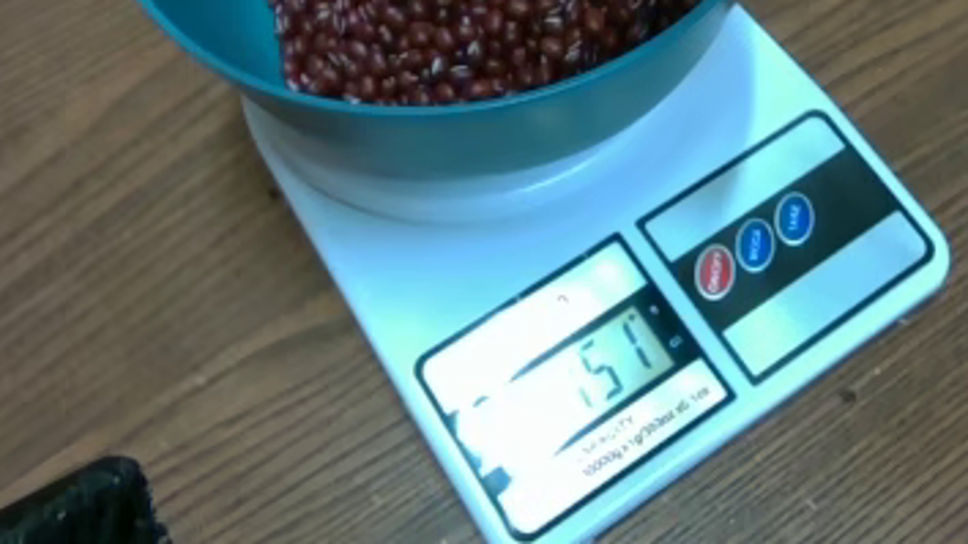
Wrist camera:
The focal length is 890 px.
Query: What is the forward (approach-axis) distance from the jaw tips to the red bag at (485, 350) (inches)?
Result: I don't see the red bag anywhere in the frame.
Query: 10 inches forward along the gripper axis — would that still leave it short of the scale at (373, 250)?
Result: Nope.
